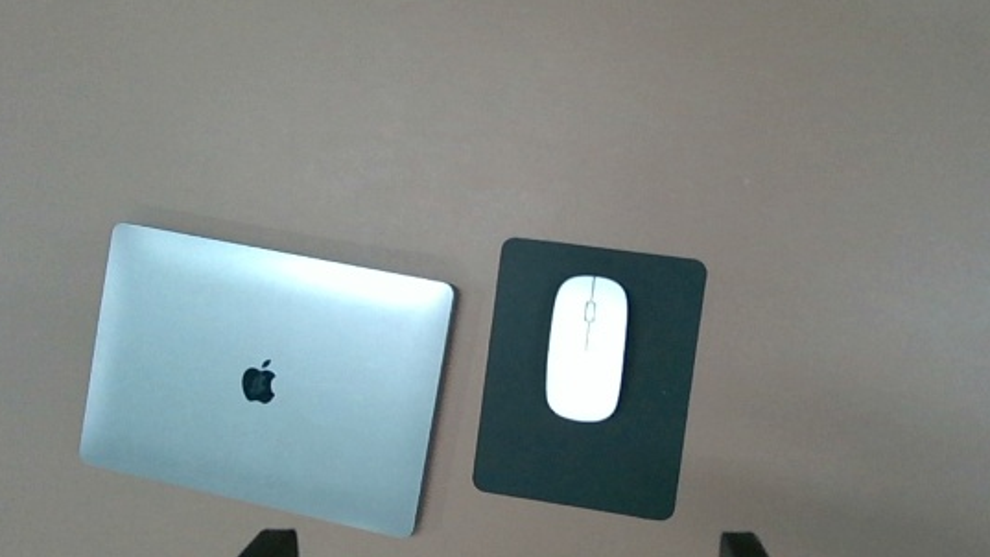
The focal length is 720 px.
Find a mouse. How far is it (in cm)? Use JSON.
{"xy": [590, 314], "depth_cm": 56.0}
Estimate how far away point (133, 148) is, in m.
0.610
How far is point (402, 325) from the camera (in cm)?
57.8
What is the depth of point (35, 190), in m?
0.621
